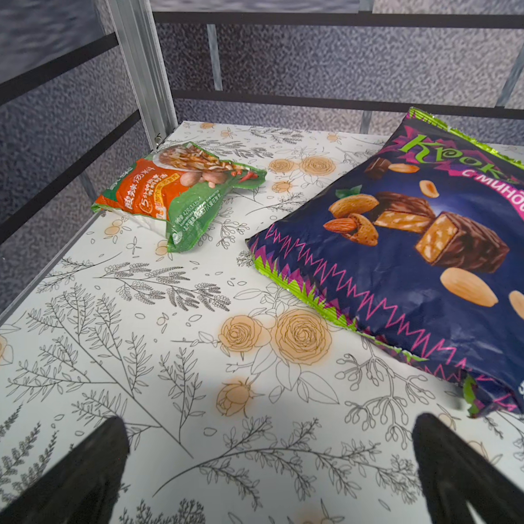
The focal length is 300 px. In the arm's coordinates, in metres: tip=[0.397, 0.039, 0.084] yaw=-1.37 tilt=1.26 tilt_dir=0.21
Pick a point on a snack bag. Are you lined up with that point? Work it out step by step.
Snack bag: at (441, 272)
Spot straight below the gripper: (271, 478)
Gap right in the picture ~ 0.094 m
Gap up in the picture ~ 0.077 m
Picture right, in the arm's axes = (cos(yaw), sin(yaw)) = (cos(-1.37), sin(-1.37)) = (0.199, -0.980)
Picture up, in the arm's axes = (-sin(yaw), cos(yaw)) = (0.980, 0.199)
Move = gap right * picture right + gap up * picture up = 0.094 * (0.199, -0.980) + 0.077 * (0.980, 0.199) = (0.094, -0.077) m
Goal = tip + move = (0.397, 0.039) + (0.094, -0.077) = (0.491, -0.038) m
Distance to move = sqrt(0.094**2 + (-0.077)**2) = 0.122 m
Lined up (within 0.02 m)? 0.122 >= 0.02, so no
